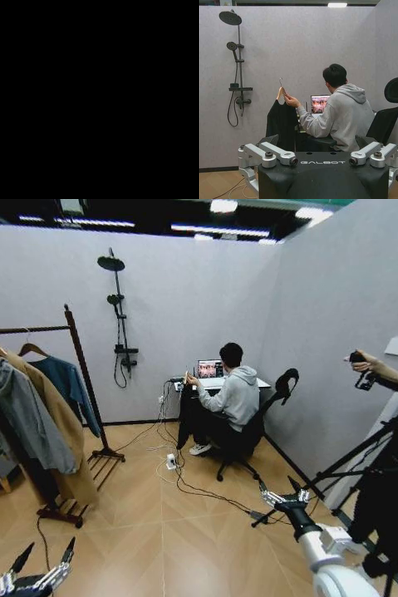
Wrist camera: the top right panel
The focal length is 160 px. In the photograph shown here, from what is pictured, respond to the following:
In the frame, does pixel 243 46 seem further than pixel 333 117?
Yes

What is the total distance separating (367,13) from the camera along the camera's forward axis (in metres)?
2.172

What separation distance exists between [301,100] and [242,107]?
0.786 meters

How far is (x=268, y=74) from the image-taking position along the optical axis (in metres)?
2.227

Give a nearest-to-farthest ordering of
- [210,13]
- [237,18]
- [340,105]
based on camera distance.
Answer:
1. [340,105]
2. [237,18]
3. [210,13]

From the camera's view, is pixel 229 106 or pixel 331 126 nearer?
pixel 331 126

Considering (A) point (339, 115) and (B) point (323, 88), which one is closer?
(A) point (339, 115)

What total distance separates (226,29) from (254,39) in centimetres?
37.9

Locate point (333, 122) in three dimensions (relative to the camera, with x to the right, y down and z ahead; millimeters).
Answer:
(258, 167, 1164)

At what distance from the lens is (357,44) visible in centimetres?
220.1

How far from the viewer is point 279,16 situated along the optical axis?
2180 millimetres

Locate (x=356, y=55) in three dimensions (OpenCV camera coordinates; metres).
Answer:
(0.805, -0.610, 2.210)

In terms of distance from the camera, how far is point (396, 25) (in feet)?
5.599

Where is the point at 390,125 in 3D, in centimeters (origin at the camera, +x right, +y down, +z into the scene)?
(67.0, 18.9, 113.1)

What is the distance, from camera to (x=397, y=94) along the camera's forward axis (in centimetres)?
106.3

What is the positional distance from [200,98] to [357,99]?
204.0cm

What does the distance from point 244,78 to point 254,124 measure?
649 millimetres

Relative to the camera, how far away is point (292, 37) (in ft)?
7.209

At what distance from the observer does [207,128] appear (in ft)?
7.432

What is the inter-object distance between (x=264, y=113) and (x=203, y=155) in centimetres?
101.8

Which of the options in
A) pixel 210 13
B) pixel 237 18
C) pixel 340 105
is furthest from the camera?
pixel 210 13

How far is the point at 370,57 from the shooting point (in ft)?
7.251

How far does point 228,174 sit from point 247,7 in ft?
7.236
